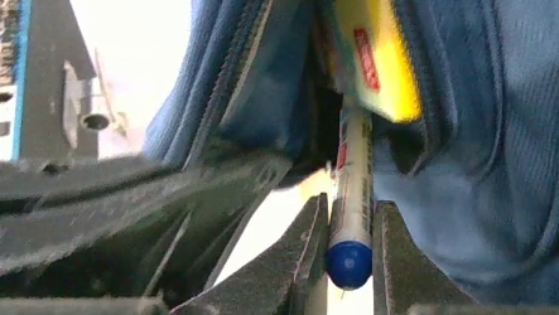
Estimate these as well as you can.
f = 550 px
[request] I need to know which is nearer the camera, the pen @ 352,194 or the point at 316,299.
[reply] point at 316,299
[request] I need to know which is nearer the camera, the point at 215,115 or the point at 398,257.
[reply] point at 398,257
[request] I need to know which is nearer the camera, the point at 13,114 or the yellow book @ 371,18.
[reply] yellow book @ 371,18
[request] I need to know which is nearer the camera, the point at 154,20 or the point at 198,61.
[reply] point at 198,61
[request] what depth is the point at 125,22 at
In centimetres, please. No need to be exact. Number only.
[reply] 94
